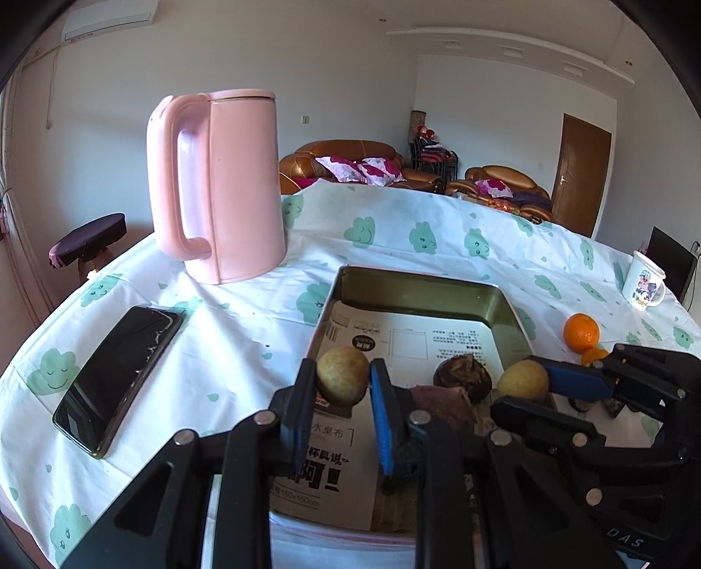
The spot at pixel (409,125) has a depth from the camera of 380.8 cm.
The 3D distance between the spot at pixel (319,384) and the spot at pixel (409,125) comes to 491.9 cm.
Seen from the camera, the spot at pixel (362,174) lies at a depth of 242.2 cm.
In this image, the depth of the spot at pixel (319,384) is roughly 10.6 cm.
Between the spot at pixel (175,317) and the spot at pixel (407,521), the one more in the foreground is the spot at pixel (407,521).
